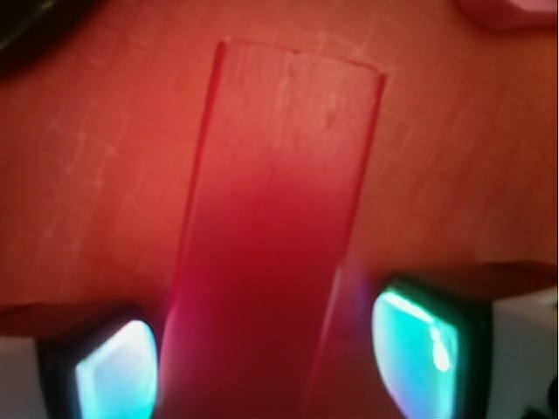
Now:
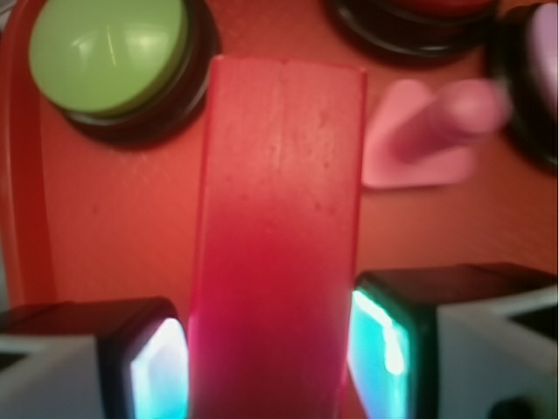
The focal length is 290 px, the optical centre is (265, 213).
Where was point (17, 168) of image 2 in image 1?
out of view
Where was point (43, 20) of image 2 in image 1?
out of view
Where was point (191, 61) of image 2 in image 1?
out of view
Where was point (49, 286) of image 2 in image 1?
out of view
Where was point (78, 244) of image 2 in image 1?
out of view
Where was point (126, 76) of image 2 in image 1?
out of view
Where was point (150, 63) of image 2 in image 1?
out of view
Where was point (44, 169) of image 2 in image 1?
out of view
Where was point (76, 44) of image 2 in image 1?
out of view
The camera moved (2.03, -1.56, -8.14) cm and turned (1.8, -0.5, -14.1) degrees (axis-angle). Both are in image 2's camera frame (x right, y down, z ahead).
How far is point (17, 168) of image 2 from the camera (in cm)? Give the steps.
In image 1: out of view, so can't triangulate
Depth ≈ 12.8 cm
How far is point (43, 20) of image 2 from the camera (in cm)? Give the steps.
In image 1: out of view, so can't triangulate
Depth ≈ 10.7 cm
